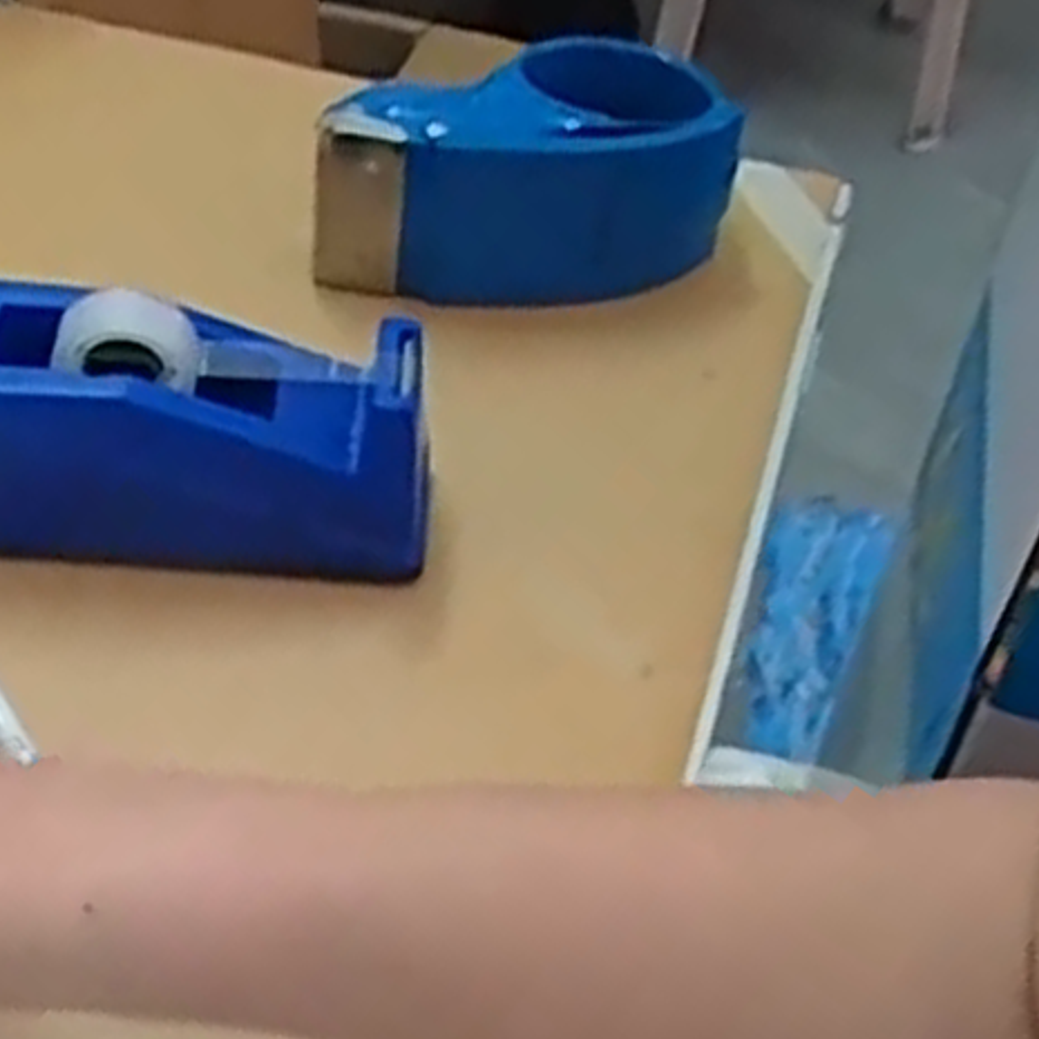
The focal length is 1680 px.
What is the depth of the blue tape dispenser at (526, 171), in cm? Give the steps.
Edges: (315, 171), (737, 171)
Physical span ≈ 16.0 cm
Span in pixels = 737 - 315 = 422 px
Distance = focal length * physical span / span in pixels = 1680 * 16.0 / 422 = 63.7 cm
